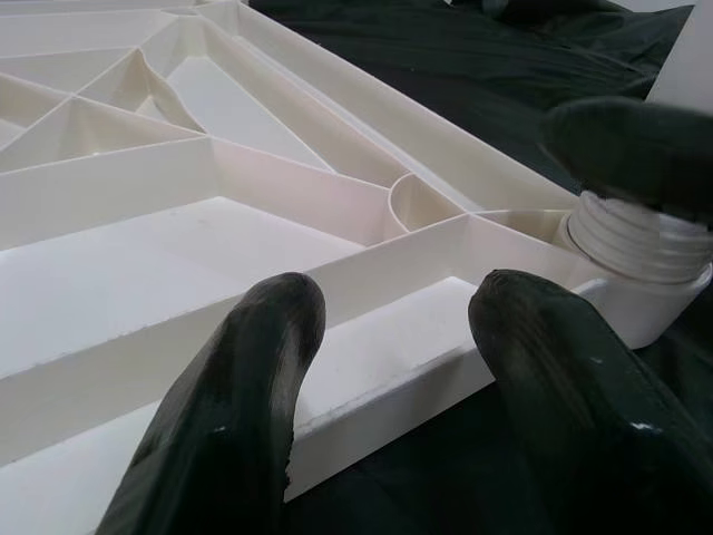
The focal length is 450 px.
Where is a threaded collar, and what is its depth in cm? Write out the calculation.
Position in the image: (636, 240)
Edges: (625, 277), (647, 208)
Apparent span = sqrt((647 - 625)^2 + (277 - 208)^2) = 72 px
Physical span ≈ 2.1 cm
Distance from the camera = focal length * physical span / apparent span = 450 * 2.1 / 72 = 13.1 cm
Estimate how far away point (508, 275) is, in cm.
9.2
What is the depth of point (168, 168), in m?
0.19
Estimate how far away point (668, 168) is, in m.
0.11
